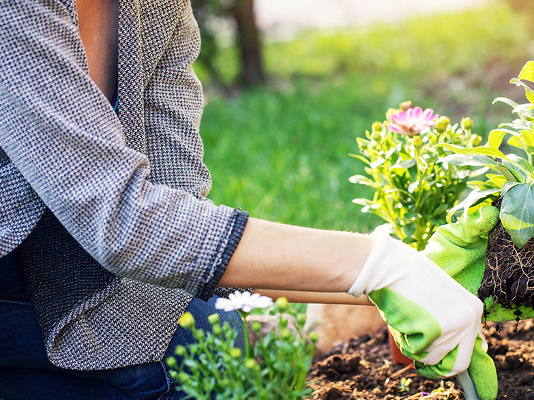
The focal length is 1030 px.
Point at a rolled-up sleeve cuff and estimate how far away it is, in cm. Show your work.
Location: (225, 252)
Opposite edges: (203, 299), (243, 210)
Size in the image = √((243 − 203)² + (299 − 210)²) = 98 px
Real size ≈ 10.0 cm
Distance from the camera = focal length × real size ÷ size in the image = 1030 × 10.0 ÷ 98 = 105.1 cm
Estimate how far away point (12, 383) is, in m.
1.287
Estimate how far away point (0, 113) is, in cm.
103.8
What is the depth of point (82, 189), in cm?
103.2
